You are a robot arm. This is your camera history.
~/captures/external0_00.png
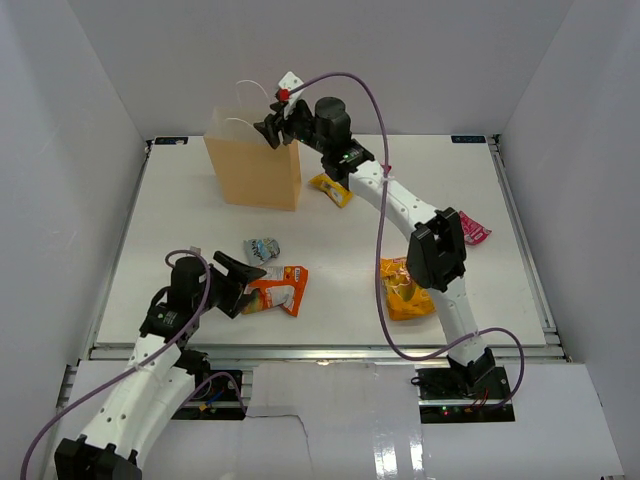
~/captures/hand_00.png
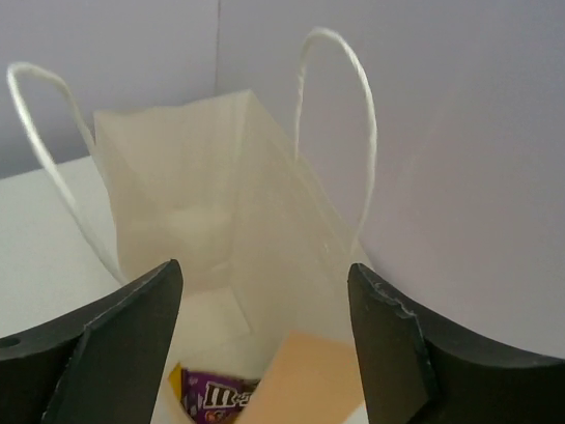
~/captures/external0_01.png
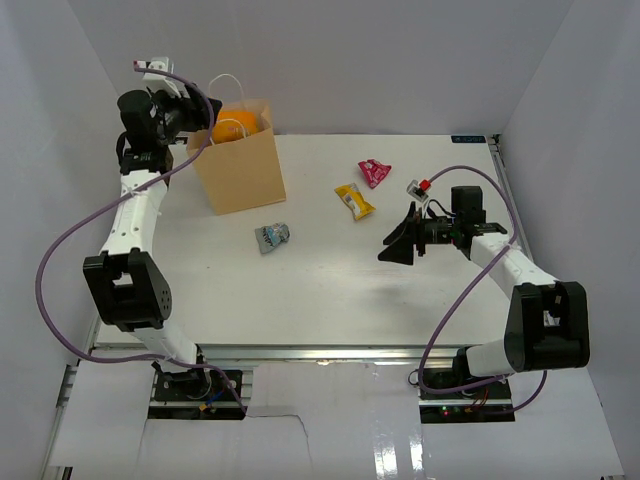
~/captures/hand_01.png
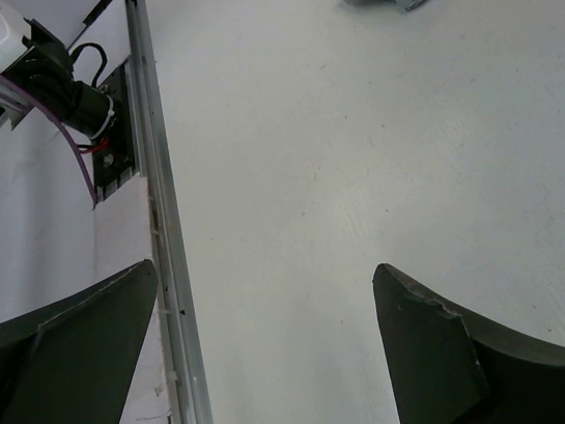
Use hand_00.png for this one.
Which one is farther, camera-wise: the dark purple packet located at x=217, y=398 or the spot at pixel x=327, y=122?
The spot at pixel x=327, y=122

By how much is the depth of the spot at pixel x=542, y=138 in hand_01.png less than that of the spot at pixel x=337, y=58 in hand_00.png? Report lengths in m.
0.214 m

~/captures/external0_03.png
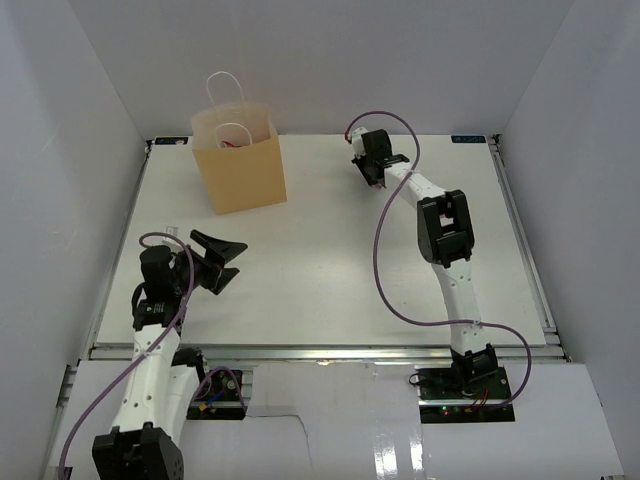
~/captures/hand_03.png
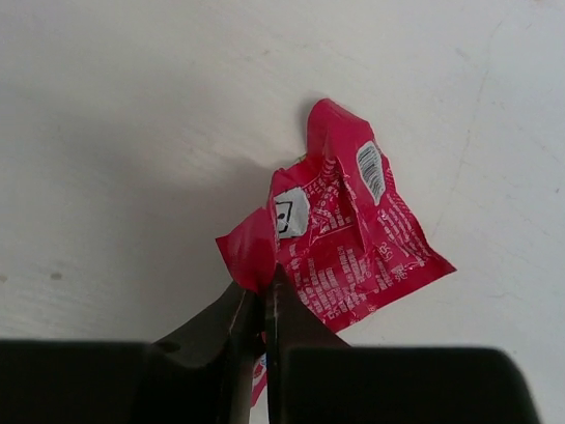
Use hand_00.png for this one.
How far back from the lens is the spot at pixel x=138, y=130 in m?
Approximately 0.271 m

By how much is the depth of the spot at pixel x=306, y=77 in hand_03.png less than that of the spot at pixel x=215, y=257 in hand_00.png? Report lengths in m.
0.280 m

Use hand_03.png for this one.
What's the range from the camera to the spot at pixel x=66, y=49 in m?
Approximately 0.122 m

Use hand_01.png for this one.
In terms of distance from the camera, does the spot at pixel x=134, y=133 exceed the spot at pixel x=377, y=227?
Yes

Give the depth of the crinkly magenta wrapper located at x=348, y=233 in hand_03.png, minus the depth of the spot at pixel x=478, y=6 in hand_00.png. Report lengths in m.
-0.177 m

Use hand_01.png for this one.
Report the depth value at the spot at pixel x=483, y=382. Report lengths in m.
Approximately 0.070 m

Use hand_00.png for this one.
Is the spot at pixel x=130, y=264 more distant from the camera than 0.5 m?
No

